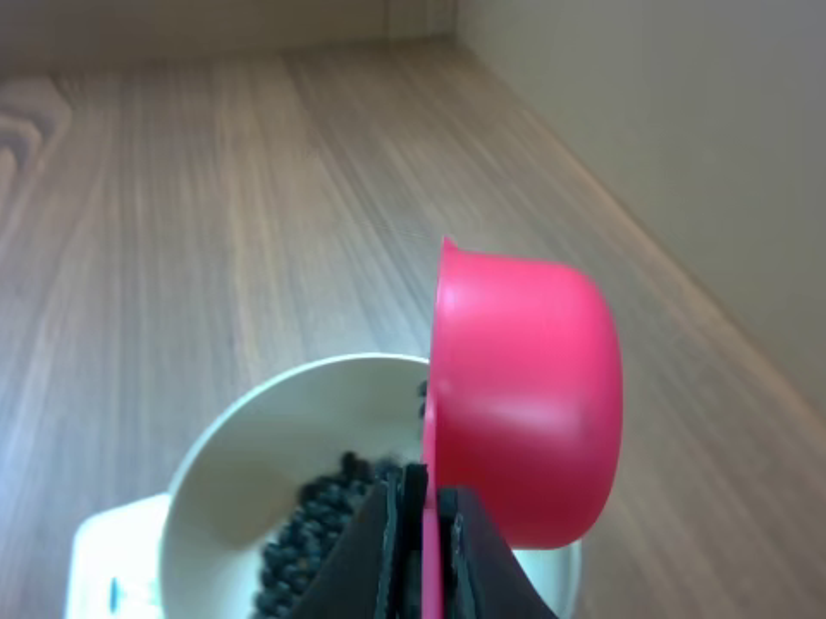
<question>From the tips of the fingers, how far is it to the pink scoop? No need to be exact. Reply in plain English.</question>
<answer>The gap is 4 cm.</answer>
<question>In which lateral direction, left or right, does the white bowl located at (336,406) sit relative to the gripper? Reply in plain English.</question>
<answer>left</answer>
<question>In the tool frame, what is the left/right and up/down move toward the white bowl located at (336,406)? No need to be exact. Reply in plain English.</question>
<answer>It's 5 cm left and 10 cm down.</answer>
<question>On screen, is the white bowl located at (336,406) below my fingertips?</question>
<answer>No.</answer>
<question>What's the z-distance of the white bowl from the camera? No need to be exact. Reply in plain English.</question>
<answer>That's 30 cm.</answer>
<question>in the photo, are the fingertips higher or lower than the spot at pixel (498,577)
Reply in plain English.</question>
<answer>The fingertips are higher in the photo.</answer>
